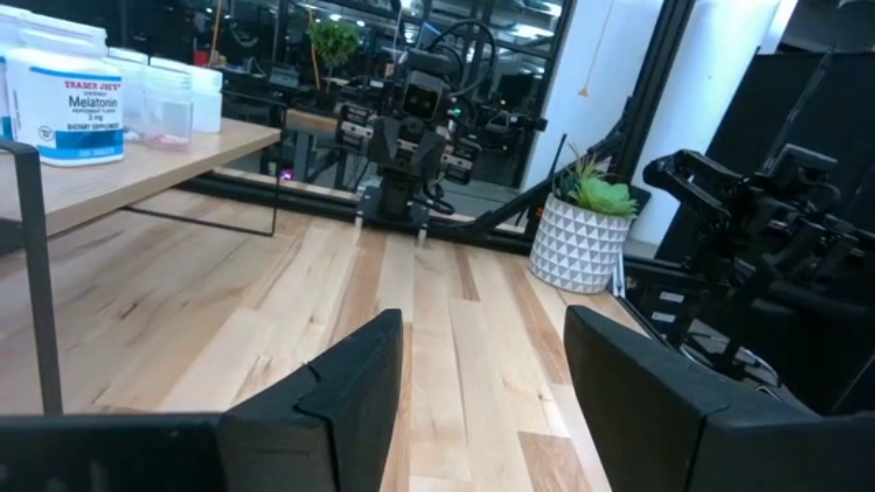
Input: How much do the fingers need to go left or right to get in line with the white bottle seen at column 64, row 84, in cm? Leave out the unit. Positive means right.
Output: -22.9
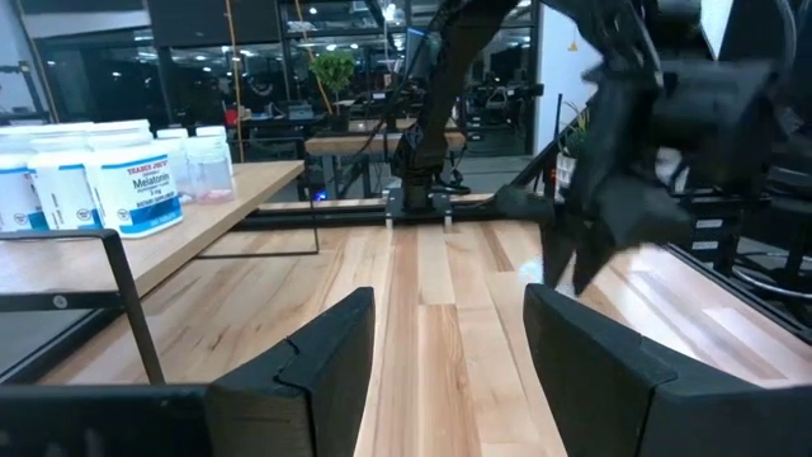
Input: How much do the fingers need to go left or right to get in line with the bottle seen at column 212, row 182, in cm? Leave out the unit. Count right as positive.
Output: -20.4
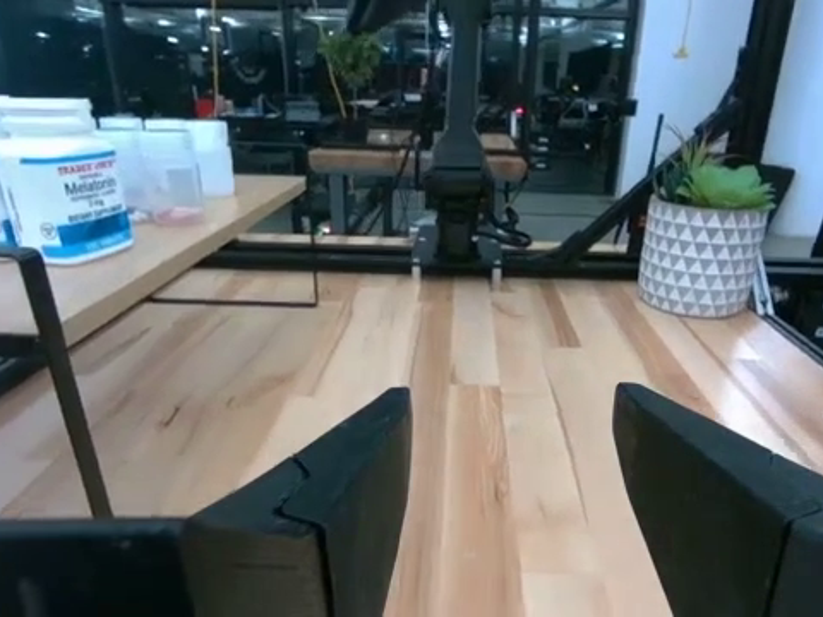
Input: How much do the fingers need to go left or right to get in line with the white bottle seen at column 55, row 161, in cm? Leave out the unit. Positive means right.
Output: -21.4
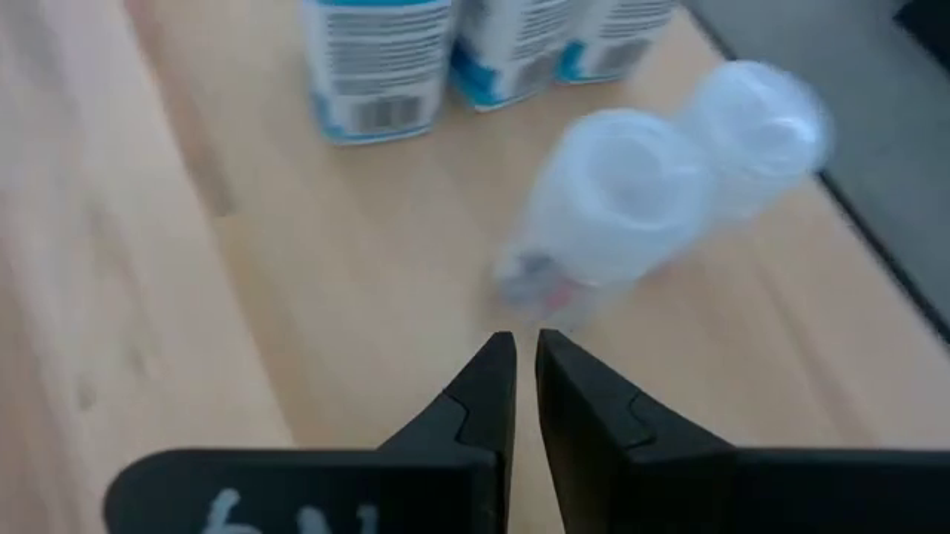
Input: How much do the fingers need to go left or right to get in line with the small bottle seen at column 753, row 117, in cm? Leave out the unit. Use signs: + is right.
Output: +5.1
